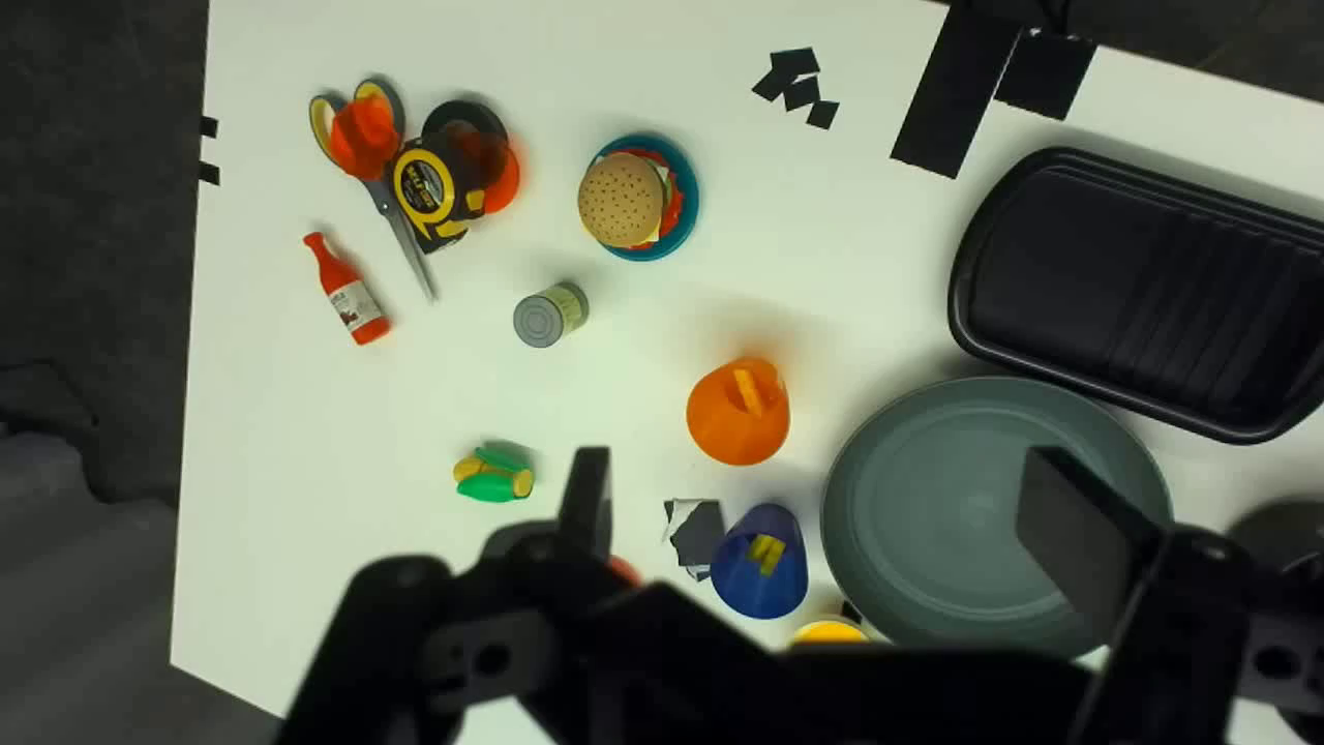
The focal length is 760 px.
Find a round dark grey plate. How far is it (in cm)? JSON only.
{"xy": [939, 577], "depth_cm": 63.9}
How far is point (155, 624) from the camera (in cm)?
160.0
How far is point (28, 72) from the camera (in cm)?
167.6
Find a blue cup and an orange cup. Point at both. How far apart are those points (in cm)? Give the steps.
Blue cup: at (760, 567), depth ≈ 64.2 cm
Orange cup: at (738, 412), depth ≈ 63.7 cm
Difference in the image plane ≈ 13.3 cm
Depth difference = 64.2 - 63.7 = 0.5 cm
Total distance = √(difference in the image plane² + depth difference²) = √(13.3² + 0.5²) = 13.3 cm
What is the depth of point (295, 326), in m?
0.75
